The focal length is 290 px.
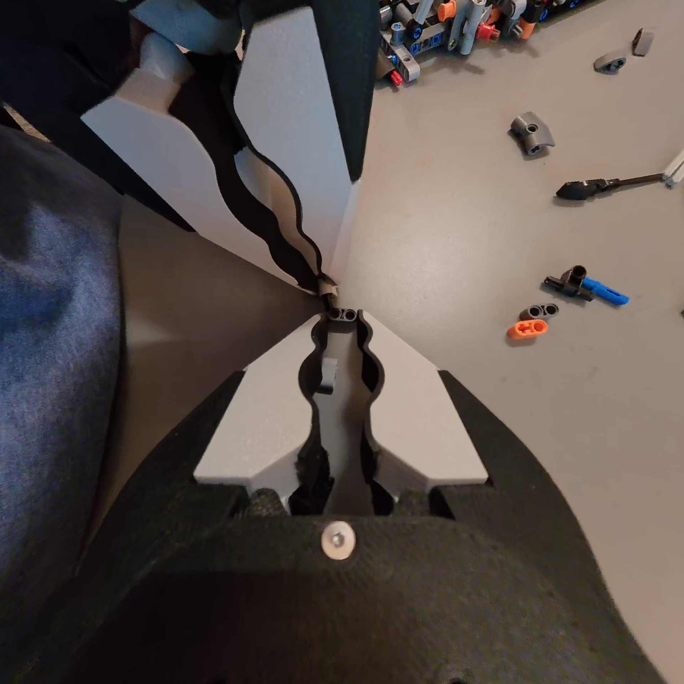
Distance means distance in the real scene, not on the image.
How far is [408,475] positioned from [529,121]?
0.707ft

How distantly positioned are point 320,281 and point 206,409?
3.51 inches

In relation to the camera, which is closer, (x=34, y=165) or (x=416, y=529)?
(x=416, y=529)

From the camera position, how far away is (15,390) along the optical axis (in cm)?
11.6

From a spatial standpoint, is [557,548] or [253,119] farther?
[253,119]

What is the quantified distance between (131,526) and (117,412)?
125 mm

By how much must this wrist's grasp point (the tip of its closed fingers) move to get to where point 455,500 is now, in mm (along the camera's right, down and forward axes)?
(23, 48, -93)

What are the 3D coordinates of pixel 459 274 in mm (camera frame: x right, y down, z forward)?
(65, -37, 159)

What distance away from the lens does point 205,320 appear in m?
0.16

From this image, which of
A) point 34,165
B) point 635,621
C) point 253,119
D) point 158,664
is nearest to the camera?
point 158,664

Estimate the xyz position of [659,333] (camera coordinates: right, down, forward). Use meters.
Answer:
(0.160, -0.004, 0.145)

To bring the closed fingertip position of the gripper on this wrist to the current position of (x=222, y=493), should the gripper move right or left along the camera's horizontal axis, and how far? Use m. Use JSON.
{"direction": "left", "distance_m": 0.026}

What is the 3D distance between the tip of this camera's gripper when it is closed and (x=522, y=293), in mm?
98

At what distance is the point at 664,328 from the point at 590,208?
75 mm

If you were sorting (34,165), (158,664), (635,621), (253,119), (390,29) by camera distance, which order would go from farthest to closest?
(390,29) > (34,165) > (635,621) > (253,119) > (158,664)

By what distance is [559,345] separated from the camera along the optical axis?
5.77 inches

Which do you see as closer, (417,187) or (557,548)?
(557,548)

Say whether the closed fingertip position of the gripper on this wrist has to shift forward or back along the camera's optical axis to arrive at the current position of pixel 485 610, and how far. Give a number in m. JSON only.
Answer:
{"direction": "back", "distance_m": 0.110}

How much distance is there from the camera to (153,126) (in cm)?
7.6

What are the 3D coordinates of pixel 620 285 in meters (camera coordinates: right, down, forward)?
(0.148, -0.030, 0.152)

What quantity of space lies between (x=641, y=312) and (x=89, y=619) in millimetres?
227

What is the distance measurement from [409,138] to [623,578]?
25.0cm

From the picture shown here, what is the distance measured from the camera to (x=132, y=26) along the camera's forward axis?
73mm

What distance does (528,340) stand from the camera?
148 mm

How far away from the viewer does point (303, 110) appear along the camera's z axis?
0.07 m

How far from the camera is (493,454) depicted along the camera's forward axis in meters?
0.07

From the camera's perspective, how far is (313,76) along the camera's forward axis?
0.223ft
